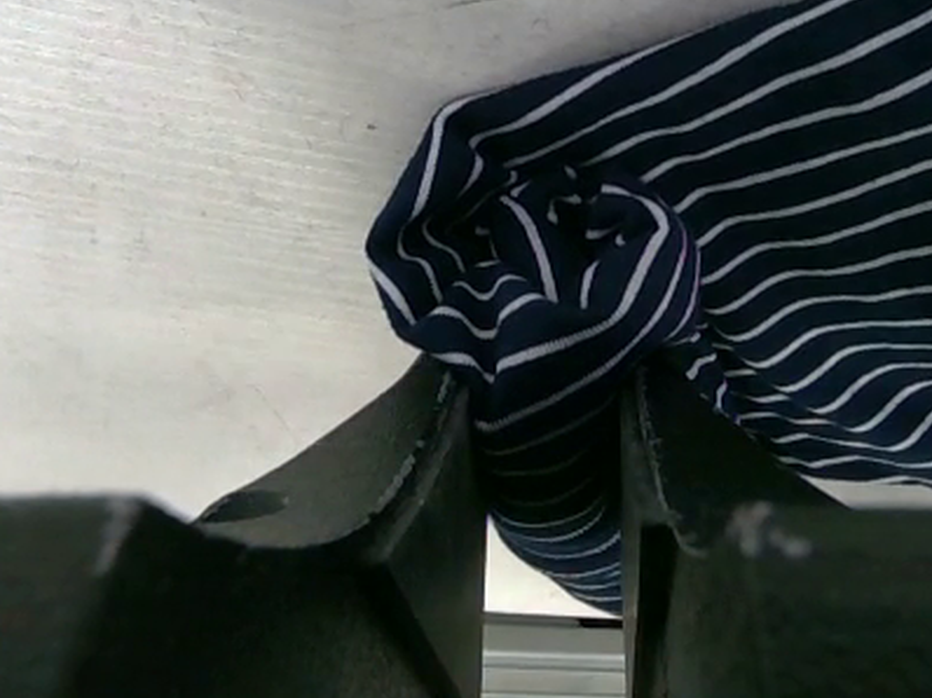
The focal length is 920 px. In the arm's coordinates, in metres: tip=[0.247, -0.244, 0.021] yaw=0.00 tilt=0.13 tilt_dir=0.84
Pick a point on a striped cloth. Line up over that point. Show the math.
Striped cloth: pixel (860, 204)
Going straight down, the gripper lands at: (563, 269)
Offset right in the image ≈ 0.042 m
Offset up in the image ≈ 0.027 m
Image right, in the arm's axes = (cos(yaw), sin(yaw)) = (cos(0.00), sin(0.00)) = (1.000, 0.000)
Image up, in the arm's axes = (-sin(yaw), cos(yaw)) = (0.000, 1.000)
Move = offset right · image right + offset up · image up = 0.042 · (1.000, 0.000) + 0.027 · (0.000, 1.000) = (0.042, 0.027) m
Goal = tip + move = (0.247, -0.244) + (0.042, 0.027) = (0.289, -0.217) m
Length of the move = √(0.042² + 0.027²) = 0.050 m
Lined up to begin with (within 0.02 m)? 0.050 ≥ 0.02, so no
